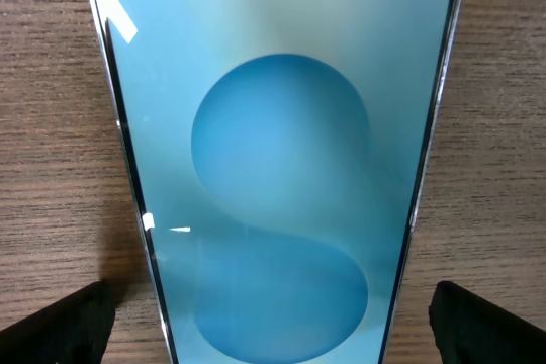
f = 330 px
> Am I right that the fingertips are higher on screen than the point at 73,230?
no
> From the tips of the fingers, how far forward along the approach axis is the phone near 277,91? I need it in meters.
0.005 m
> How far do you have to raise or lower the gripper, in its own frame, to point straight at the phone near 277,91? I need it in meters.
up 0.058 m
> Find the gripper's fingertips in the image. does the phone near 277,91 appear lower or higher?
higher
